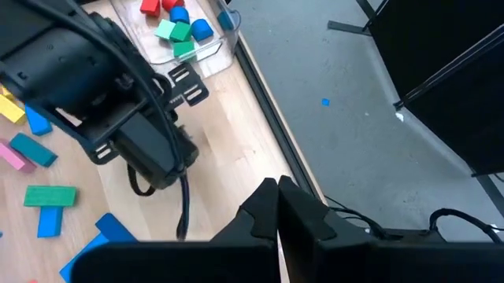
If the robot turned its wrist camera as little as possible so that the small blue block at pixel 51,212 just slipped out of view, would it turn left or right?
right
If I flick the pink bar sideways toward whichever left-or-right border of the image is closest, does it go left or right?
left
